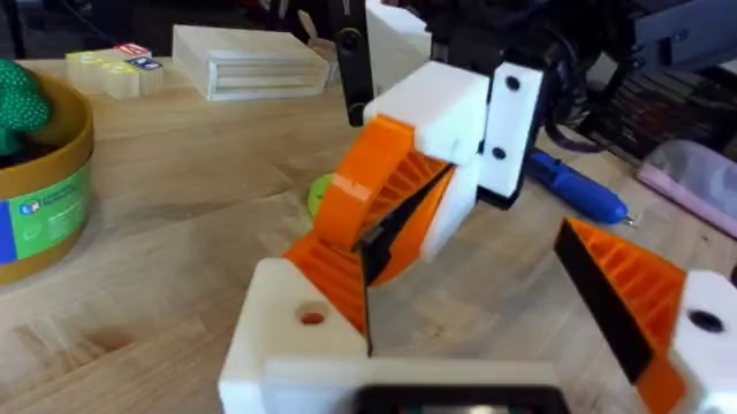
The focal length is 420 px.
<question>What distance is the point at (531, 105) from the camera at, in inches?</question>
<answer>7.8 inches.</answer>
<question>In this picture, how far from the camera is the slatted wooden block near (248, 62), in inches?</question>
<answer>22.6 inches.</answer>
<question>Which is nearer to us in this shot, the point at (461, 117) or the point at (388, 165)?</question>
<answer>The point at (388, 165).</answer>
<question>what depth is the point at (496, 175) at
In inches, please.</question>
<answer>9.3 inches.</answer>
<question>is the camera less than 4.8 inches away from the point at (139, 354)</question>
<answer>Nope.</answer>
